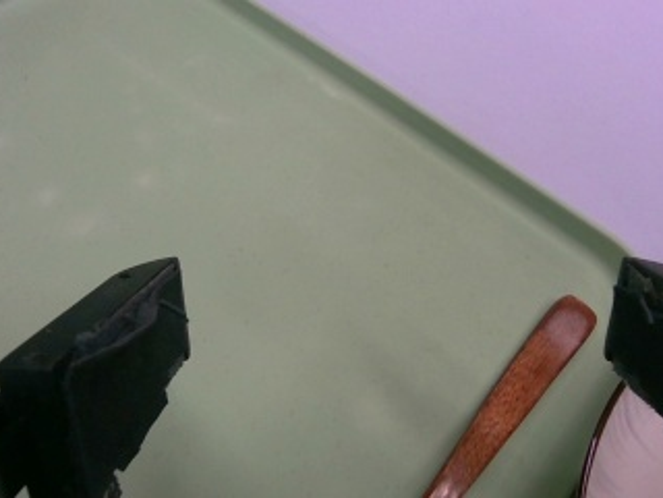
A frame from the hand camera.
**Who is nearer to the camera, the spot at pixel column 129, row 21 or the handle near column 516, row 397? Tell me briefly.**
It looks like the handle near column 516, row 397 is nearer.

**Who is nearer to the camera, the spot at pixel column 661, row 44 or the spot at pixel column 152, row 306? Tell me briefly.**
It looks like the spot at pixel column 152, row 306 is nearer.

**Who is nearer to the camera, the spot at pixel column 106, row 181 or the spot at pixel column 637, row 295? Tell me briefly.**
It looks like the spot at pixel column 637, row 295 is nearer.

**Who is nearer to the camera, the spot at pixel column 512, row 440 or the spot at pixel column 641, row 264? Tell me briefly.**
It looks like the spot at pixel column 641, row 264 is nearer.

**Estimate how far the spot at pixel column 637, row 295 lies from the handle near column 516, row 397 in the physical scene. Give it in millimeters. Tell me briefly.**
Roughly 86 mm in a straight line.

